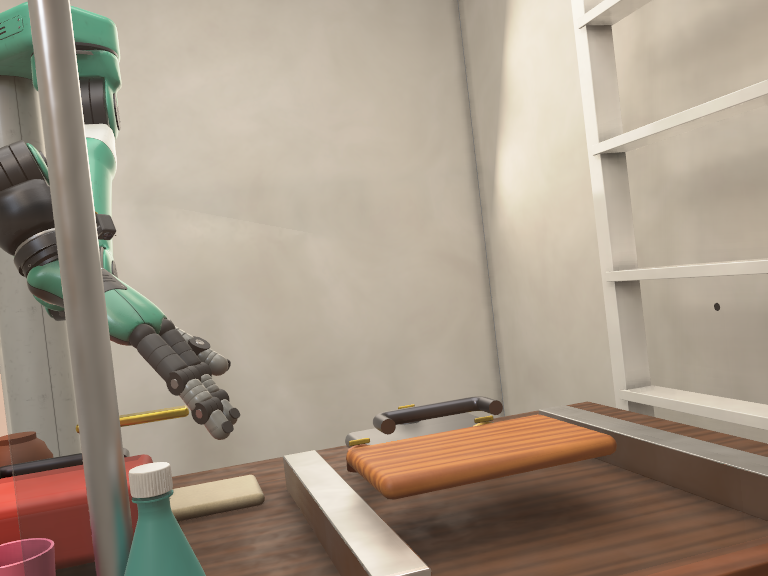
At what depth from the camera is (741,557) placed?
52.5 cm

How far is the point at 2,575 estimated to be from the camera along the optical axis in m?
0.465

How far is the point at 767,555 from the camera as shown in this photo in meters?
0.523

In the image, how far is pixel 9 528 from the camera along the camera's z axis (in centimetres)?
55.8

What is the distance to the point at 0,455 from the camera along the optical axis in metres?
0.736

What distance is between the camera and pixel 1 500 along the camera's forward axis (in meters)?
0.571

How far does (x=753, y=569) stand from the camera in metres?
0.510
